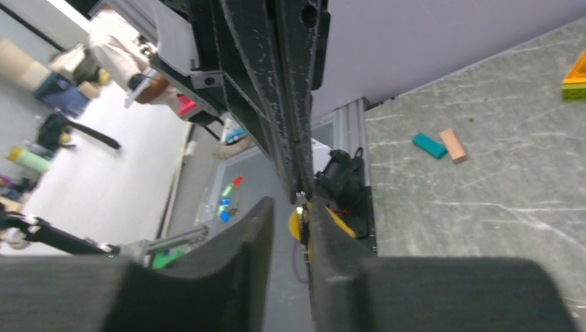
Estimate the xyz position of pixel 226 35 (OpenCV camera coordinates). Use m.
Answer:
(-0.033, -0.065, 0.159)

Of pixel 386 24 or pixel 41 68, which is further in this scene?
pixel 41 68

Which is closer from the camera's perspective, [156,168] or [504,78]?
[504,78]

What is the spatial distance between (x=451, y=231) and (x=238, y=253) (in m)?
0.536

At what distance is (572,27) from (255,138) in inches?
29.89

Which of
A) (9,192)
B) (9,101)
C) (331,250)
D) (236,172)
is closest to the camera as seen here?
(331,250)

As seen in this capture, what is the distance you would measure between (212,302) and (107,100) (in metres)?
3.107

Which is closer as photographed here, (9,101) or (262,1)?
(262,1)

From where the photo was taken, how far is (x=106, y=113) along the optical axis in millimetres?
2661

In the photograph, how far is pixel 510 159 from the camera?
54.2cm

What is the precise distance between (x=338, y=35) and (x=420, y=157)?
0.327 metres

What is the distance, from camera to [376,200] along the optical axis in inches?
26.12

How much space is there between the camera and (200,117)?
1.593 m

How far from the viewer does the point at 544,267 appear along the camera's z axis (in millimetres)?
32

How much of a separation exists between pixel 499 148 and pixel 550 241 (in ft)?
0.598

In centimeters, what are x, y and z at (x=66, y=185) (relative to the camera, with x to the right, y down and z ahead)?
(-155.2, 13.4, 223.0)

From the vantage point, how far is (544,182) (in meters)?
0.492

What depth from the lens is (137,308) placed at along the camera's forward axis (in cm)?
4.7

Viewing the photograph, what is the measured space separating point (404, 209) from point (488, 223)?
147 mm

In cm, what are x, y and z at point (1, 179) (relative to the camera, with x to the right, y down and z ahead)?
(-187.4, 8.8, 210.9)

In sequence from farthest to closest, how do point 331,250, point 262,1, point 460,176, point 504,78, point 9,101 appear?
point 9,101 → point 504,78 → point 460,176 → point 262,1 → point 331,250

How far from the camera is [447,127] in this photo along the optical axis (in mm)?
655

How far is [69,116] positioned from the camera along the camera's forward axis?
8.249 feet
